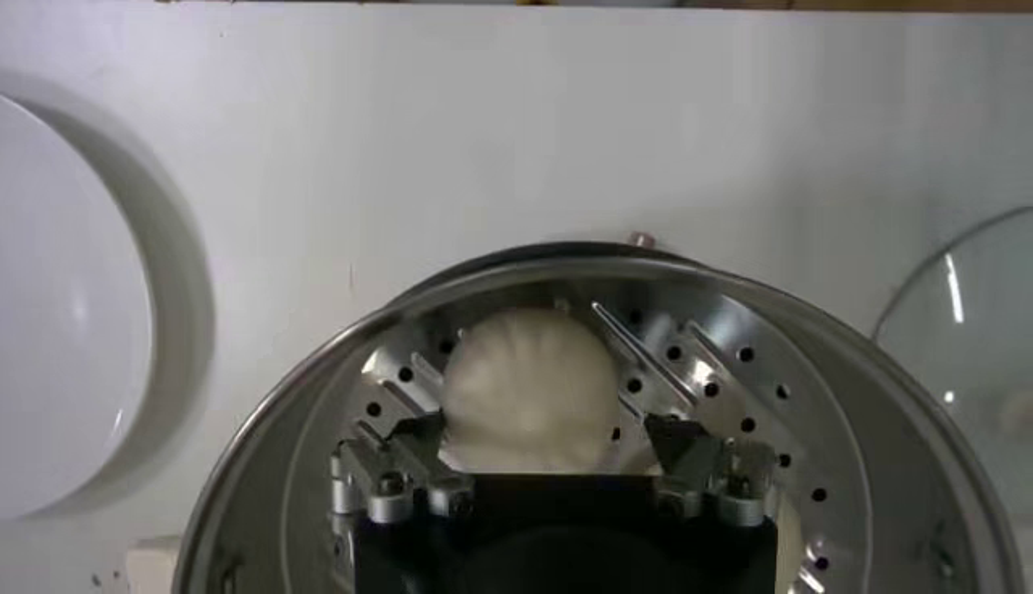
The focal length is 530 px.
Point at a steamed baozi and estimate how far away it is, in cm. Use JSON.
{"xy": [531, 396], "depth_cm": 20.0}
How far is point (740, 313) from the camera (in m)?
0.235
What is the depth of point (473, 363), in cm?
21.0
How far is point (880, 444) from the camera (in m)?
0.226
